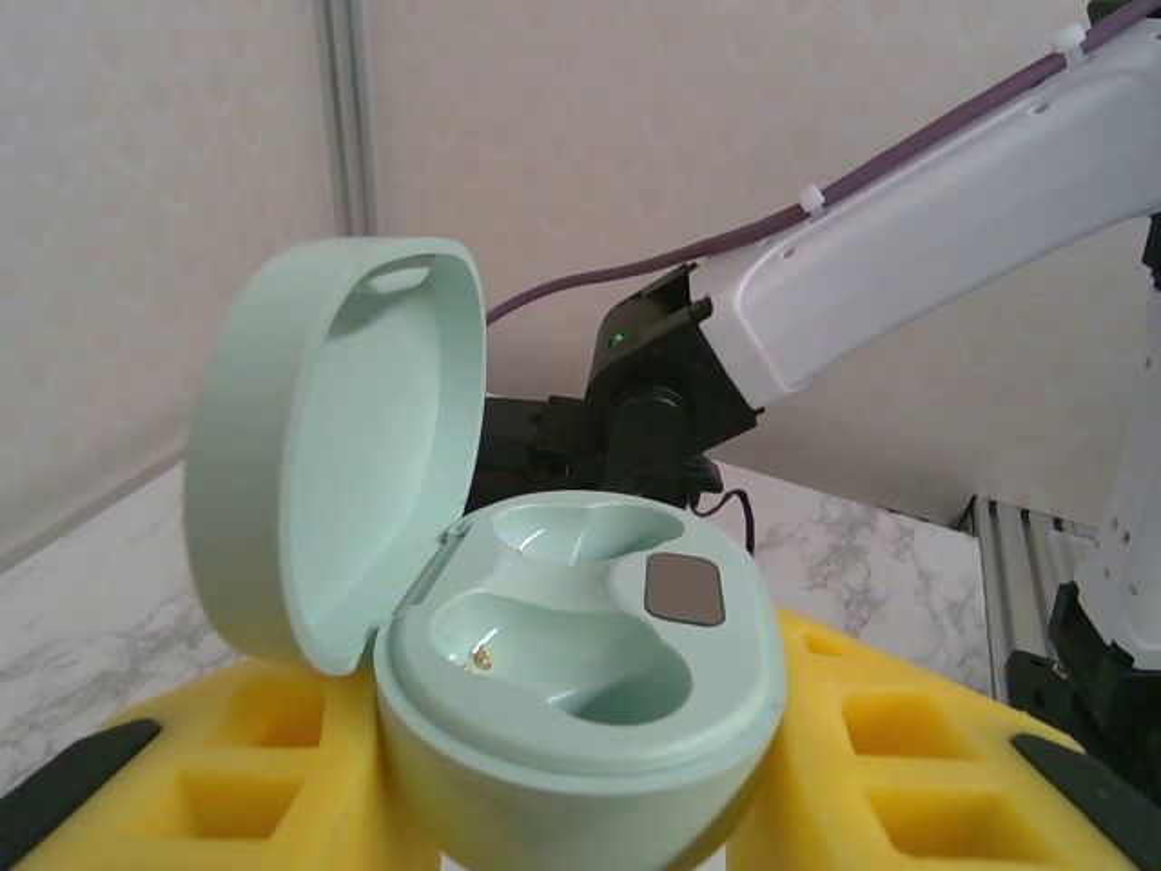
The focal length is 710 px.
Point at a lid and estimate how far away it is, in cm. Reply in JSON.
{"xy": [340, 409], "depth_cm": 7.5}
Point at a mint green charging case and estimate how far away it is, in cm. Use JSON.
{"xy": [577, 724], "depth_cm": 5.5}
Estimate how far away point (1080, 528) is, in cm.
67.8
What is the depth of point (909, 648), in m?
0.537
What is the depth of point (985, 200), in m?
0.247
